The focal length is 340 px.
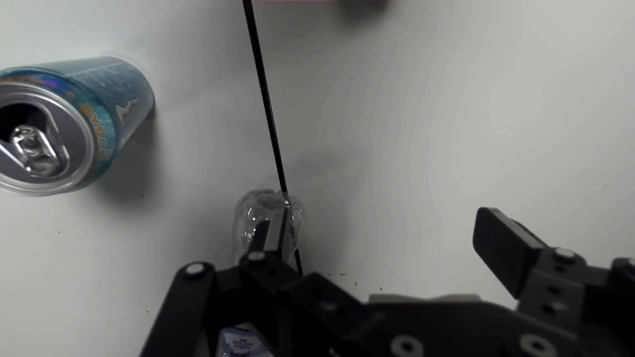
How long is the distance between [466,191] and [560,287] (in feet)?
1.316

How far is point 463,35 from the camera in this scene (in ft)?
1.255

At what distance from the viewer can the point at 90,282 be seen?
0.362 meters

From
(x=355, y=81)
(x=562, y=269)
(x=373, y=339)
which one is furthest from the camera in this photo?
(x=355, y=81)

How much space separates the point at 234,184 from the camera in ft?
1.211

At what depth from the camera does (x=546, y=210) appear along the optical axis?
1.725 feet

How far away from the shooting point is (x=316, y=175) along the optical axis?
39.3 cm

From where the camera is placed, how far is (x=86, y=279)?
1.181 feet

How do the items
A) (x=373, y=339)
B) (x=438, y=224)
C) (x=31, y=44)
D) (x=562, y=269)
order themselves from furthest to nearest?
1. (x=438, y=224)
2. (x=31, y=44)
3. (x=562, y=269)
4. (x=373, y=339)

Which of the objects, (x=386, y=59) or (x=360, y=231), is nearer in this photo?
(x=386, y=59)

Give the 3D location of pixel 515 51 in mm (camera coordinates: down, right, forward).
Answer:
(-152, 245, 409)

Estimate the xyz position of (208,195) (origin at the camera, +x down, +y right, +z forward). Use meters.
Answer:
(0.019, -0.112, 0.365)

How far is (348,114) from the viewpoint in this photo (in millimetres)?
377

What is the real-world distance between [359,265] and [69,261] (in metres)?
0.334

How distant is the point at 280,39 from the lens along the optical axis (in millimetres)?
329

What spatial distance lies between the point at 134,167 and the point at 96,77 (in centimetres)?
15.4

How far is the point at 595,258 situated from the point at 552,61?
1.298ft

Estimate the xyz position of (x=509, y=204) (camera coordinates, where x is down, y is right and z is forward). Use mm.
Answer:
(39, 290, 499)

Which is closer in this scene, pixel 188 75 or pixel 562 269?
pixel 562 269

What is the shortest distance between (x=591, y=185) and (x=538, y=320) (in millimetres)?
597

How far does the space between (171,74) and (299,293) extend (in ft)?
0.943

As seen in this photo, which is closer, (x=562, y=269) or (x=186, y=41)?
(x=562, y=269)

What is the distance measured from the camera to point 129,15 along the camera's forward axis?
11.36 inches
